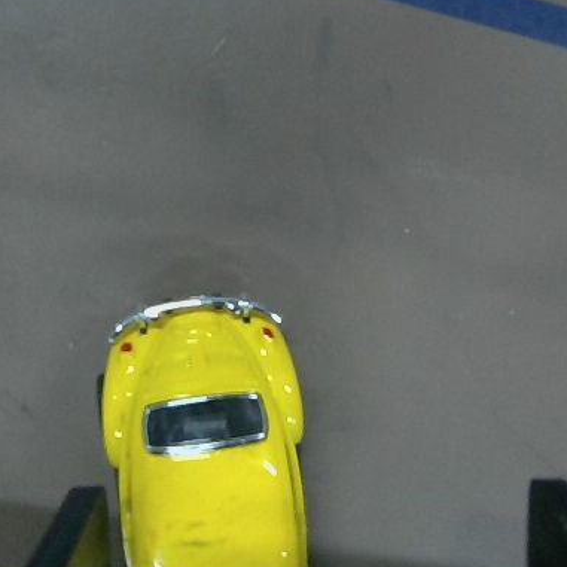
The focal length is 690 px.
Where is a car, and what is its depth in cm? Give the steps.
Location: (201, 396)
Endpoints: (109, 459), (296, 447)
Size in the image = sqrt((296 - 109)^2 + (459 - 447)^2) = 187 px
Real size ≈ 4.2 cm
Distance from the camera = focal length * real size / size in the image = 690 * 4.2 / 187 = 15.5 cm
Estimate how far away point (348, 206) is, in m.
0.178
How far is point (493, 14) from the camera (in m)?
0.178
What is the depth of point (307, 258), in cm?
17.9
